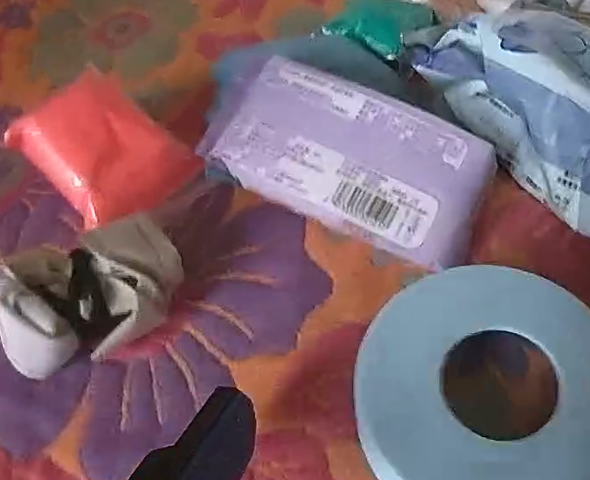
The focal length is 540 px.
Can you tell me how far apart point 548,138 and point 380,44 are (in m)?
0.076

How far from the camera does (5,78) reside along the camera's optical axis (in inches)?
9.50

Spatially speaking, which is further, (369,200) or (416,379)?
(369,200)

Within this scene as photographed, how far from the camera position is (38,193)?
0.624ft

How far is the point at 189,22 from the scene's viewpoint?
257 mm

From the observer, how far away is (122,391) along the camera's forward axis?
0.458 ft

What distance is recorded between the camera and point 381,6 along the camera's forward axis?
8.21 inches

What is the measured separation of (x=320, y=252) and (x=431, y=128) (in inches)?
1.96

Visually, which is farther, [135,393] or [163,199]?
[163,199]

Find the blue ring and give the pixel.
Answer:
(493, 397)

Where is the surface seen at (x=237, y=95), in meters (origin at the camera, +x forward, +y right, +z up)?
(0.170, -0.020, 0.046)

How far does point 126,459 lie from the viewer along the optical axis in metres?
0.127

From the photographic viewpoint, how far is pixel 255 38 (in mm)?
244

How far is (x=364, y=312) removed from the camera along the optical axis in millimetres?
149

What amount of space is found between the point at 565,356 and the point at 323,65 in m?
0.124

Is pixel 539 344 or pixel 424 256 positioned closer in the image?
pixel 539 344

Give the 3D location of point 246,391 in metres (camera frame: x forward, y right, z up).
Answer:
(0.137, -0.014, -0.039)

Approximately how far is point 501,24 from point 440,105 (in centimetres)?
3.7
